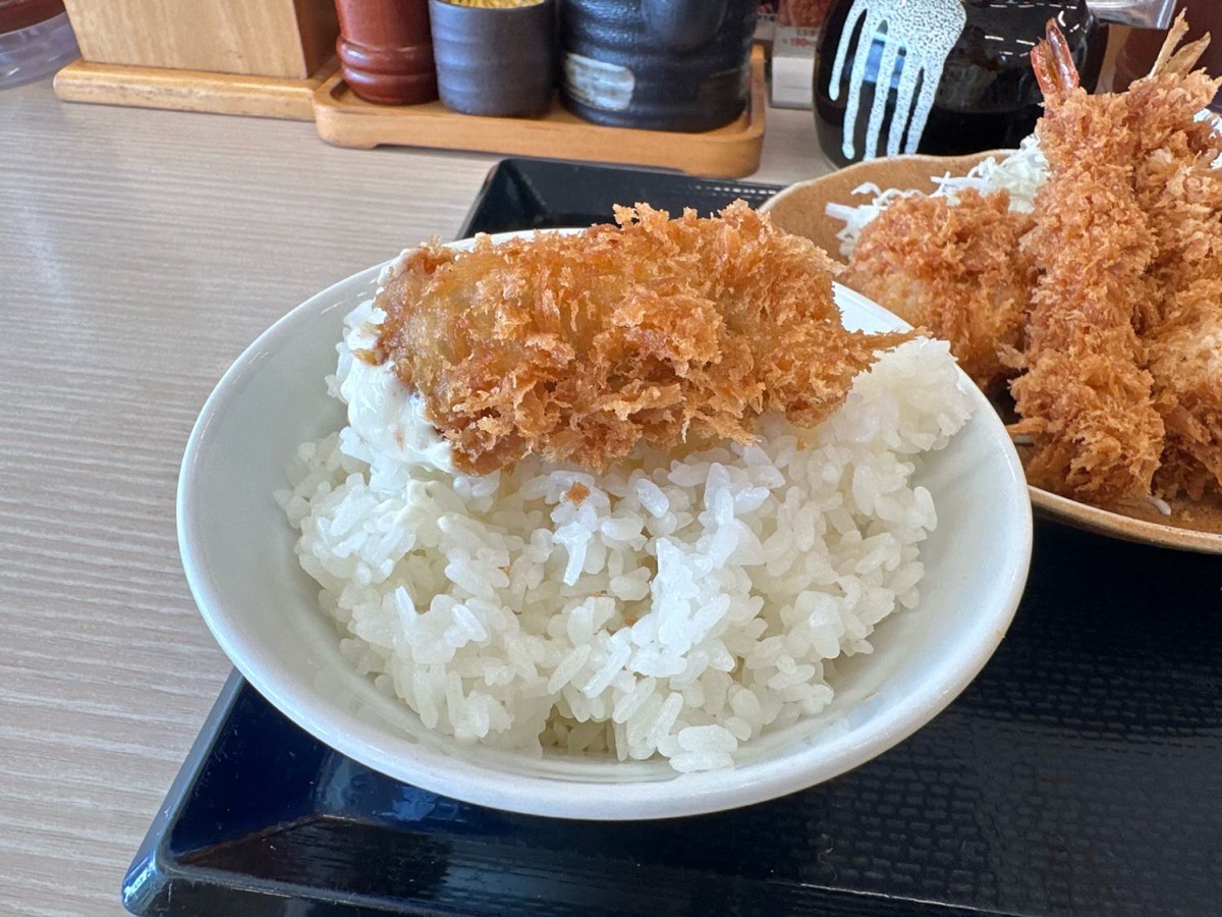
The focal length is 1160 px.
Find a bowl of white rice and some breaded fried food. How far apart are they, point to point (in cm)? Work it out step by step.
Bowl of white rice: at (600, 580), depth ≈ 18.8 cm
Breaded fried food: at (618, 337), depth ≈ 18.7 cm
Offset across the image ≈ 3.9 cm
Depth offset = 18.8 - 18.7 = 0.1 cm
Total distance = √(offset across the image² + depth offset²) = √(3.9² + 0.1²) = 3.9 cm
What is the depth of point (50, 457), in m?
0.257
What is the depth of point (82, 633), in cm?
21.9
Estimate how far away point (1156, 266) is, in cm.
26.7
